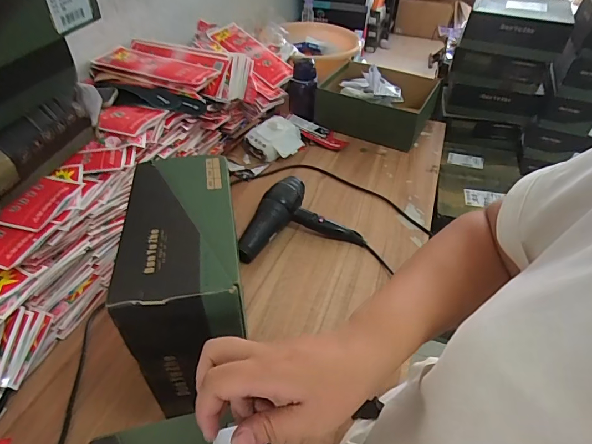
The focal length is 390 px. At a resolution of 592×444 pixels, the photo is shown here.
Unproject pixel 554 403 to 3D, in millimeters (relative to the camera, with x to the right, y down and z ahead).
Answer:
(117, 82, 177)

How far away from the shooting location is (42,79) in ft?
2.052

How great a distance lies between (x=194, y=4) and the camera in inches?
51.31

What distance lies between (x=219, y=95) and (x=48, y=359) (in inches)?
28.11

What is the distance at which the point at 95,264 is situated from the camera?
741 mm

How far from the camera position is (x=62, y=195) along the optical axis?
2.145ft

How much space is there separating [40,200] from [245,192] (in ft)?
1.575

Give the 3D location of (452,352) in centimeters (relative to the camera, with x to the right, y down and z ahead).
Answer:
(9.9, 8.3, 24.8)

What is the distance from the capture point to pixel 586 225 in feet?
0.772

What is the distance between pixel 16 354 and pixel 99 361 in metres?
0.120

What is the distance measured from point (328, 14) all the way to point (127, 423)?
225.3cm

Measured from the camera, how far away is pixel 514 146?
5.240 feet

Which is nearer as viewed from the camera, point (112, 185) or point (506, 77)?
point (112, 185)

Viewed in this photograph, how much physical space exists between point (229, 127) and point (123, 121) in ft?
1.161

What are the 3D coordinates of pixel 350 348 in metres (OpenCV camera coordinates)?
(0.039, 0.089, 0.276)

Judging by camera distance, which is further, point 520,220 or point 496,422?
point 520,220

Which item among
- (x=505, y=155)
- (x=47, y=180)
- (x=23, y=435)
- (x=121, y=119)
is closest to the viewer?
(x=23, y=435)

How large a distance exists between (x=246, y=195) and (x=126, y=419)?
0.580 m

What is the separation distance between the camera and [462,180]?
127.3cm

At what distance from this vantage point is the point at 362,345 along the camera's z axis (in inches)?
11.01

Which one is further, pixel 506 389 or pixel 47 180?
pixel 47 180

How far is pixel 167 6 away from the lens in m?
1.315

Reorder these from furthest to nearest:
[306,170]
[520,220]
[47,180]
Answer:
[306,170] > [47,180] > [520,220]
